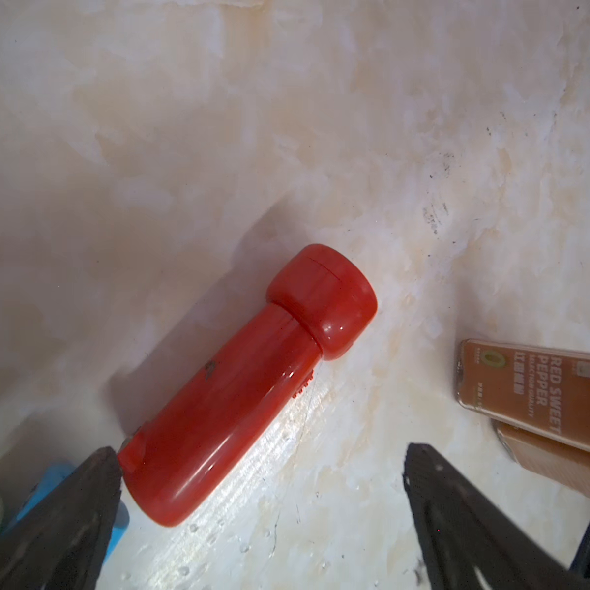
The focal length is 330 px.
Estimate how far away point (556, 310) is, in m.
0.267
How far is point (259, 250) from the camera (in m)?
0.172
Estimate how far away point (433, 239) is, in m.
0.219
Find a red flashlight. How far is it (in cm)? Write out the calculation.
Location: (243, 387)
Opposite edges: (138, 506), (354, 265)
Size in the image = √((354 − 138)² + (506 − 265)²) = 324 px
Actual size ≈ 12.0 cm
Depth = focal length × actual size / size in the image = 330 × 12.0 / 324 = 12.2 cm
